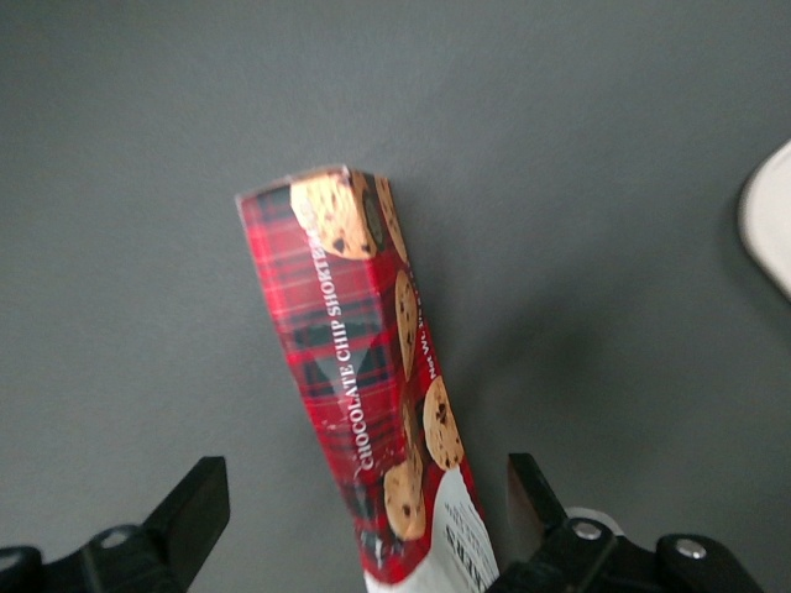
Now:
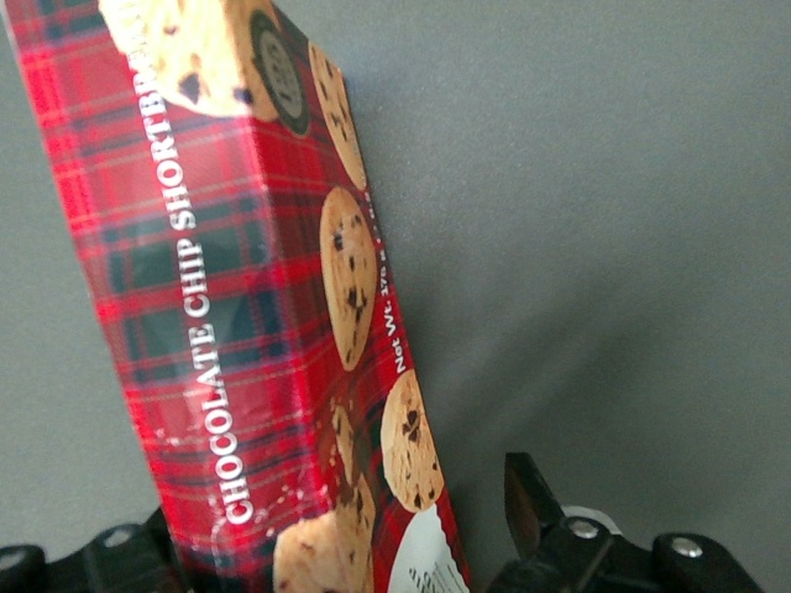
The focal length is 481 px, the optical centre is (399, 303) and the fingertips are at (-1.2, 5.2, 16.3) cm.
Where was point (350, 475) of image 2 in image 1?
[410, 443]
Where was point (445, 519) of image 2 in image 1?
[465, 476]
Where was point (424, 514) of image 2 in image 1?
[452, 472]
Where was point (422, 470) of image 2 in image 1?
[449, 442]
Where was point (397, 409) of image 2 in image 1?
[432, 403]
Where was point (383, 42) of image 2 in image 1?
[413, 157]
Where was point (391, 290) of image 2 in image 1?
[424, 324]
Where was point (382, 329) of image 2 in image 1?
[420, 350]
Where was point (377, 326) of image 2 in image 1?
[417, 349]
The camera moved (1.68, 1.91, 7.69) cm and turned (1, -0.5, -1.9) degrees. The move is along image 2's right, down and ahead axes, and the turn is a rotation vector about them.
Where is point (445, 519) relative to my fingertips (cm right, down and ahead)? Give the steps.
Match in image 1: (465, 476)
Lens distortion: small
With the camera's turn undone = (465, 476) rotated by (-1, 0.5, 1.9) degrees = (464, 488)
Disparity in y = 488 - 519 = -31 px
Pixels from centre = 488 - 303 = 185 px
Depth = (focal length · move down - pixels from centre · move ahead) / disparity = (481 · 1.91 - 185 · 7.69) / (-31) = (918.71 - 1422.65) / (-31) = -503.94 / (-31) = 16.3 cm
Right of the camera = (x - centre x) · depth / focal length = (445 - 399) · 16.3 / 481 = 1.6 cm
Down from the camera = (y - centre y) · depth / focal length = (519 - 303) · 16.3 / 481 = 7.3 cm
From the fingertips = (right, down, depth) - fingertips = (1.6, 7.3, 16.3) - (-1.2, 5.2, 16.3) = (2.8, 2.1, 0.0) cm
Between the fingers? no
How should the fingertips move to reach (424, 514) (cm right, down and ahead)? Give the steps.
Match in image 1: (452, 472)
Lens distortion: small
With the camera's turn undone = (452, 472) rotated by (-1, 0.5, 1.9) degrees = (451, 483)
Disparity in y = 483 - 514 = -31 px
Pixels from centre = 483 - 303 = 180 px
Depth = (focal length · move down - pixels from centre · move ahead) / disparity = (481 · 1.91 - 180 · 7.69) / (-31) = (918.71 - 1384.2) / (-31) = -465.49 / (-31) = 15.0 cm
Right of the camera = (x - centre x) · depth / focal length = (424 - 399) · 15.0 / 481 = 0.8 cm
Down from the camera = (y - centre y) · depth / focal length = (514 - 303) · 15.0 / 481 = 6.6 cm
From the fingertips = (right, down, depth) - fingertips = (0.8, 6.6, 15.0) - (-1.2, 5.2, 16.3) = (2.0, 1.4, -1.3) cm
Between the fingers? maybe
